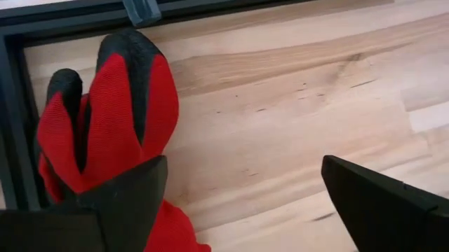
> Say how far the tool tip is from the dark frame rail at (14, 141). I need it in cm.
That's about 16.5 cm.
